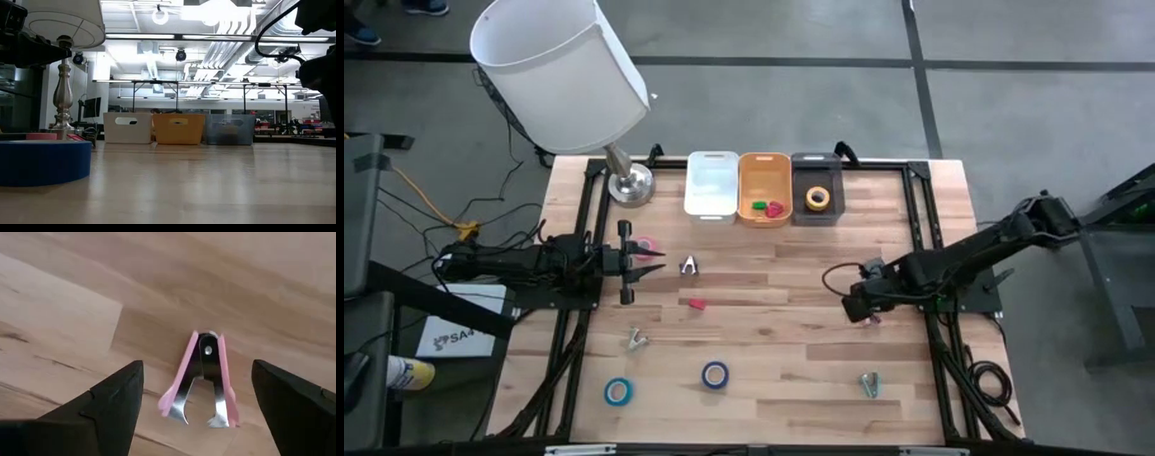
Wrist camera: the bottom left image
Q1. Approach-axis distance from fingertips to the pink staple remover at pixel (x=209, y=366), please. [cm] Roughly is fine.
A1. about 3 cm

